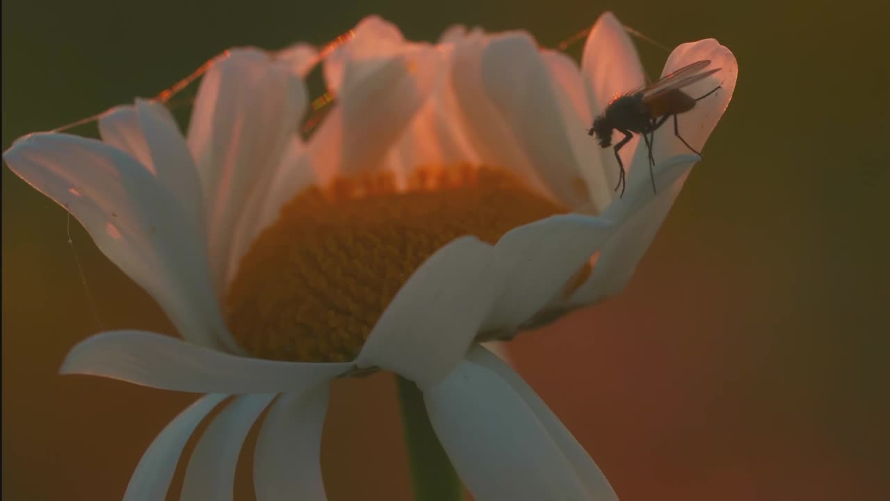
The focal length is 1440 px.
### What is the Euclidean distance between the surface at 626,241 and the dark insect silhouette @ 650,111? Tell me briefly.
Around 6 mm, point to point.

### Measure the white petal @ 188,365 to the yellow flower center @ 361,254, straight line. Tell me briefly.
Just about 14 mm.

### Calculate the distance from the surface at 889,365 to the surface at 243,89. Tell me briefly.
I'd say 42 mm.

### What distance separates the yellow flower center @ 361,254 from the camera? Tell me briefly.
It's 74 mm away.

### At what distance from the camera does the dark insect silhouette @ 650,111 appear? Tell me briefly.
69 mm from the camera.

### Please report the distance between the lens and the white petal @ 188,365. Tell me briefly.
About 63 mm.

